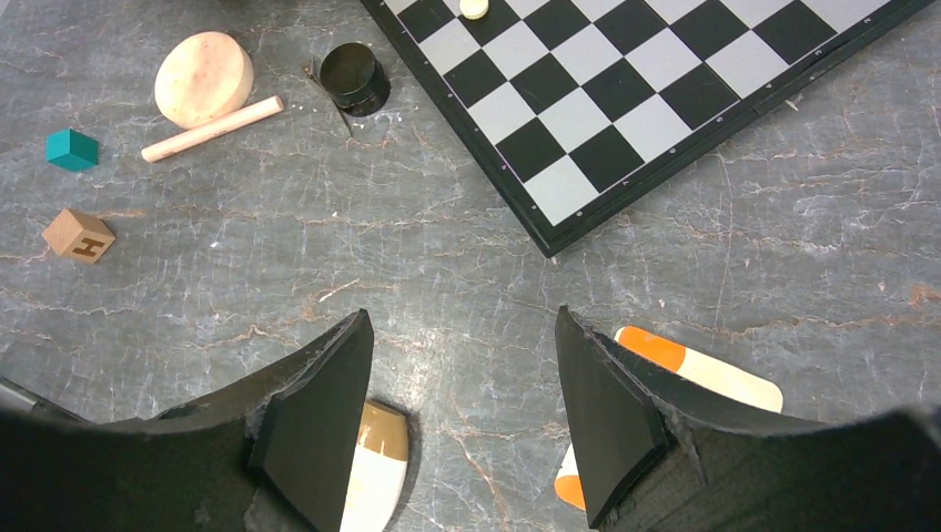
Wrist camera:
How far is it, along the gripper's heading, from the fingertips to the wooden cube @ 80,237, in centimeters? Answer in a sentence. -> The along-axis distance from the fingertips to the wooden cube @ 80,237 works out to 17.6 centimeters.
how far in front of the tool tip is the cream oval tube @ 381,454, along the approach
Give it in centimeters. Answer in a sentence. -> To be level with the cream oval tube @ 381,454, the gripper must still advance 1.4 centimeters.
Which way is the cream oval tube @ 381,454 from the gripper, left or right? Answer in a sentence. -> To reach the cream oval tube @ 381,454, the hand has to go left.
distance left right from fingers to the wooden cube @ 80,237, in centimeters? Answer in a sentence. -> Measured sideways from the fingers, the position of the wooden cube @ 80,237 is 30.8 centimeters to the left.
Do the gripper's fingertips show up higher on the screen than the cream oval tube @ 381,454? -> Yes.
